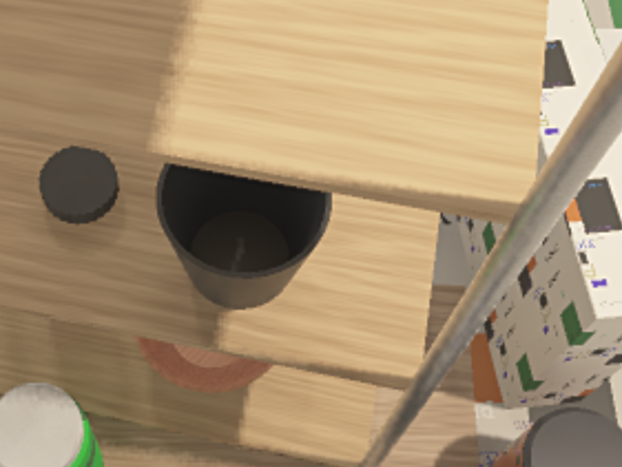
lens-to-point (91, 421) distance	757 mm
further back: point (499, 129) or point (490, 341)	point (490, 341)
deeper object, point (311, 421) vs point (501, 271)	point (311, 421)
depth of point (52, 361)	766 mm
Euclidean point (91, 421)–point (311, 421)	164 mm
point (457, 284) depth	833 mm
